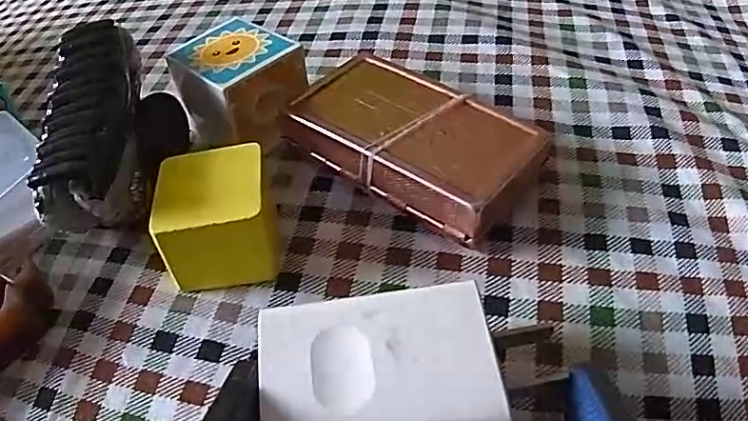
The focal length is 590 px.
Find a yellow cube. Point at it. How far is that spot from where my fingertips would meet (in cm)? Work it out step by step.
Where the fingertips would meet: at (420, 381), depth: about 12.9 cm
Yellow cube: at (215, 217), depth: about 13.5 cm
Forward = object depth - fingertip depth = 13.5 - 12.9 = 0.6 cm
Right of the fingertips: about -4.9 cm
Down from the fingertips: about -3.7 cm
Straight-line distance = sqrt(forward^2 + right^2 + down^2) = sqrt(0.6^2 + (-4.9)^2 + (-3.7)^2) = 6.2 cm
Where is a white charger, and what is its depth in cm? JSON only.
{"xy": [382, 384], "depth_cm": 10.6}
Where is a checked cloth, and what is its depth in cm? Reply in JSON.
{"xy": [743, 98], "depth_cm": 20.6}
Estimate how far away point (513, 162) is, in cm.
15.8
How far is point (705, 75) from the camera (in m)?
0.217
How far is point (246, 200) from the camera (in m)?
0.138
